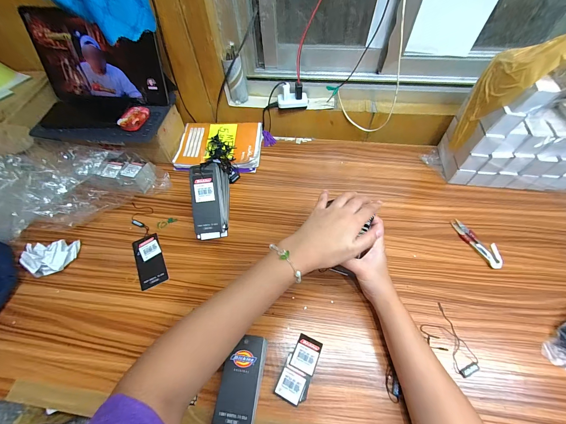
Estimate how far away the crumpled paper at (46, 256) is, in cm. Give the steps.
Opposite edges: (18, 259), (79, 252)
Physical size ≈ 11.2 cm
Size in the image = √((79 - 18)² + (259 - 252)²) = 61 px
Focal length ≈ 250 px
Depth = focal length · physical size / size in the image = 250 · 11.2 / 61 = 45.9 cm
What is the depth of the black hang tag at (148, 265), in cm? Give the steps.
Opposite edges: (143, 237), (155, 285)
Physical size ≈ 9.6 cm
Size in the image = √((155 - 143)² + (285 - 237)²) = 49 px
Depth = focal length · physical size / size in the image = 250 · 9.6 / 49 = 49.0 cm
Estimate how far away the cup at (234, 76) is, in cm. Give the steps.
Opposite edges: (230, 41), (239, 104)
Physical size ≈ 15.2 cm
Size in the image = √((239 - 230)² + (104 - 41)²) = 64 px
Depth = focal length · physical size / size in the image = 250 · 15.2 / 64 = 59.4 cm
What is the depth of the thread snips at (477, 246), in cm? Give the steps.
Opposite edges: (455, 219), (502, 266)
Physical size ≈ 12.7 cm
Size in the image = √((502 - 455)² + (266 - 219)²) = 66 px
Depth = focal length · physical size / size in the image = 250 · 12.7 / 66 = 48.1 cm
